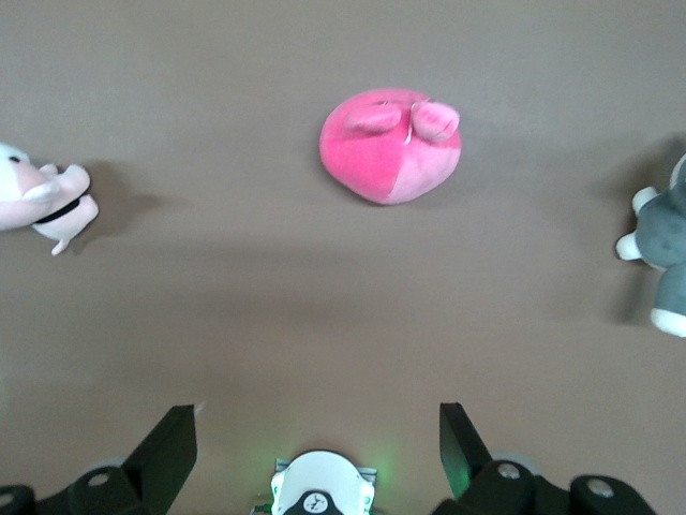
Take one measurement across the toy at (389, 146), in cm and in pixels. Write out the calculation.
Real size ≈ 18.6 cm
Edges: (319, 146), (460, 146)
Size in pixels = 460 − 319 = 141 px
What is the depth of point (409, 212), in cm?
65.9
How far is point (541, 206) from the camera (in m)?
0.64
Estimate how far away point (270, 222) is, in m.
0.68
